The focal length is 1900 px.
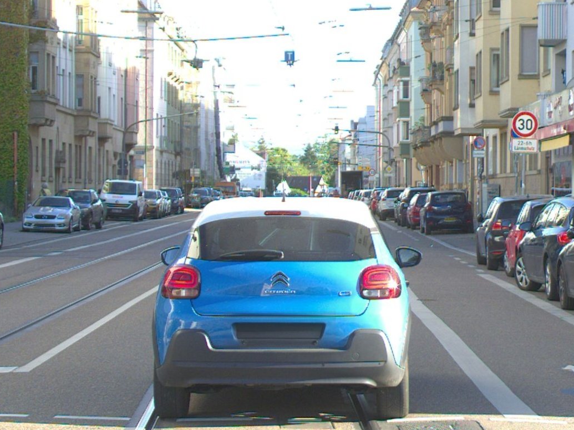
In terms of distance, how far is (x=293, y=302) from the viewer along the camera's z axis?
1173 cm

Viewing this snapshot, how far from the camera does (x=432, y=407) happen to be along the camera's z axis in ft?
44.2

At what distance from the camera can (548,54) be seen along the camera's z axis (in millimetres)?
64160

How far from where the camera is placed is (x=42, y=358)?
56.3ft

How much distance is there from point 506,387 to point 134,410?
3269 millimetres

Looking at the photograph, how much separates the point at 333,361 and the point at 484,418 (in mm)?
1662

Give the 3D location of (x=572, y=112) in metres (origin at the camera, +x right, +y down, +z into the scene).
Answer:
(7.75, -2.75, 51.32)

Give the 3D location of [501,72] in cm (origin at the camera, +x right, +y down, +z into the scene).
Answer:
(843, -557, 7464)

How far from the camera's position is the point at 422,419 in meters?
12.1

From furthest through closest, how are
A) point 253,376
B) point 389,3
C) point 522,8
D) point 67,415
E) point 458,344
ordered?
point 389,3
point 522,8
point 458,344
point 67,415
point 253,376

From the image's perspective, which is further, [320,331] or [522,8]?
[522,8]

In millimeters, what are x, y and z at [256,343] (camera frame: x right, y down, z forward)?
(-186, 790, 11726)

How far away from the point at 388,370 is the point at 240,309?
0.98m

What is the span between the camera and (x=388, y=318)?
11763 mm

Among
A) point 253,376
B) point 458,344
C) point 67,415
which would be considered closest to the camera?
point 253,376

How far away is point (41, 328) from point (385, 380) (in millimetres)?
9889

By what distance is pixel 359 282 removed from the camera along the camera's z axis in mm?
11774

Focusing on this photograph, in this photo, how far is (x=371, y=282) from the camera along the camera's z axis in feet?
38.8

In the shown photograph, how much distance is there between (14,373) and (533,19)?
50.1 metres

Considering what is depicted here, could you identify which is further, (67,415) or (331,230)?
(67,415)

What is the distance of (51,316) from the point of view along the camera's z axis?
22.9m

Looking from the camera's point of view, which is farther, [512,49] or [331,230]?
[512,49]

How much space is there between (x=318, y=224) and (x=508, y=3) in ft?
209
